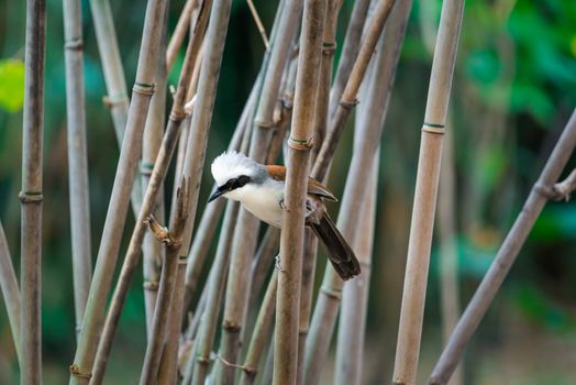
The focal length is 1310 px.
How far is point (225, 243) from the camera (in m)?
1.823
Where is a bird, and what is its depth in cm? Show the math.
Position in the image: (272, 206)
Edge pixels: (214, 158), (360, 266)
Span in pixels = sqrt((360 - 214)^2 + (266 - 158)^2) = 182 px
Actual span: about 25.0 cm
Depth = focal length * actual span / span in pixels = 1310 * 25.0 / 182 = 179.9 cm
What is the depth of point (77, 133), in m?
1.829
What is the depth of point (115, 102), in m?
1.864
